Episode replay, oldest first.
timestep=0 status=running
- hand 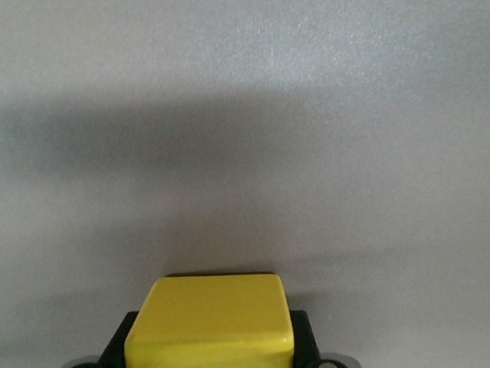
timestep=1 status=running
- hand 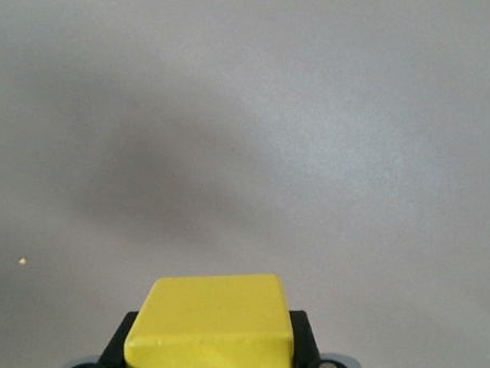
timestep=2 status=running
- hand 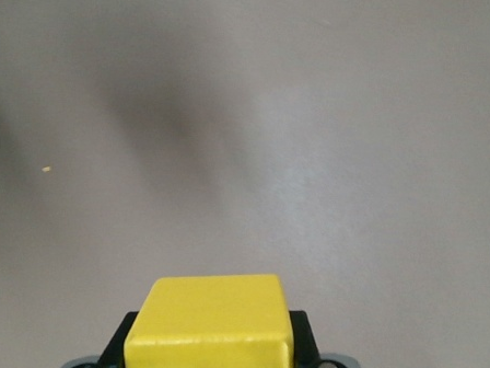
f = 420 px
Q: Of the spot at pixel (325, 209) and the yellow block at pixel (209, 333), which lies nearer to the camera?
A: the yellow block at pixel (209, 333)
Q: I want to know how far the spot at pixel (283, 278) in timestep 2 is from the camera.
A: 41.8 centimetres
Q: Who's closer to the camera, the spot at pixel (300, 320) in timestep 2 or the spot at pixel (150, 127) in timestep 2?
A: the spot at pixel (300, 320) in timestep 2
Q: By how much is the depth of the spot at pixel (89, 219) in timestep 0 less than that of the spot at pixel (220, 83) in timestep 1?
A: 17.6 centimetres
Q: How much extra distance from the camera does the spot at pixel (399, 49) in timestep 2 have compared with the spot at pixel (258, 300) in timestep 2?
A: 25.1 centimetres
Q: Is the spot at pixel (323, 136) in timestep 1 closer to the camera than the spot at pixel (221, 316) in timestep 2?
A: no
